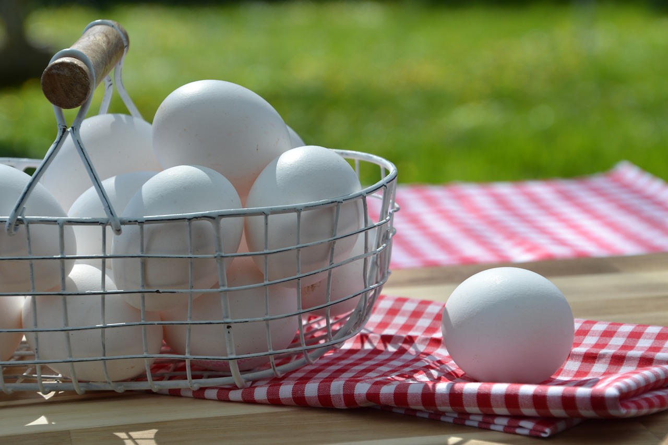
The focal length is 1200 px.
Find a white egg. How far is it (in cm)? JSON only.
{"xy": [176, 235], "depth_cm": 44.3}
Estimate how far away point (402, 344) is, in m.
0.530
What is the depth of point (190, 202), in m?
0.446
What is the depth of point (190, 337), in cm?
46.5
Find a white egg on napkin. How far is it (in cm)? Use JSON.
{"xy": [508, 326], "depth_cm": 45.2}
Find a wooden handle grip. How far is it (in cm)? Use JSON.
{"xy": [76, 73], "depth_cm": 43.1}
